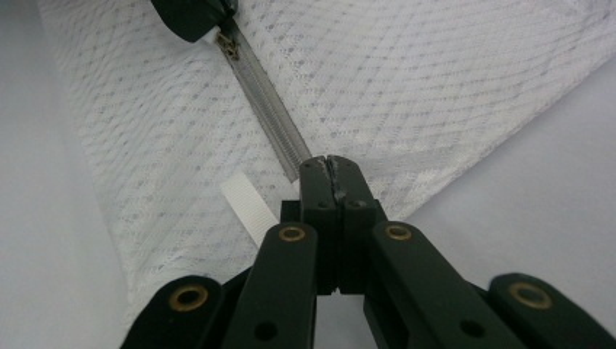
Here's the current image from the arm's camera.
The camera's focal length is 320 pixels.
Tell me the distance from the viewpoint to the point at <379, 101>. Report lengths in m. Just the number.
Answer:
0.124
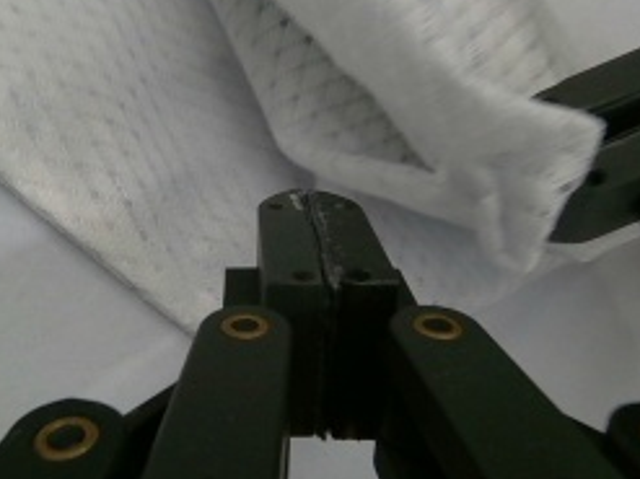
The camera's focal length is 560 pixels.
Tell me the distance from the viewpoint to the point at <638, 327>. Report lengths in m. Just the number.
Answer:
0.185
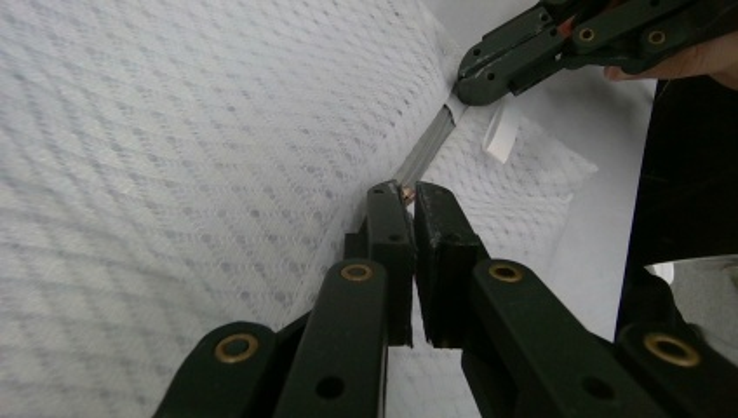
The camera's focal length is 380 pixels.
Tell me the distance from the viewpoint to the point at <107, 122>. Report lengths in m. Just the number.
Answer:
0.097
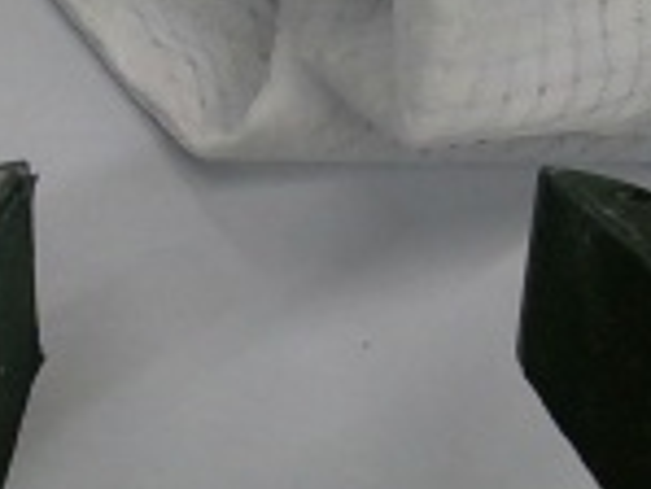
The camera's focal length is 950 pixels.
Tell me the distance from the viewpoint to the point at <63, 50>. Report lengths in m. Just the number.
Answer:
0.151
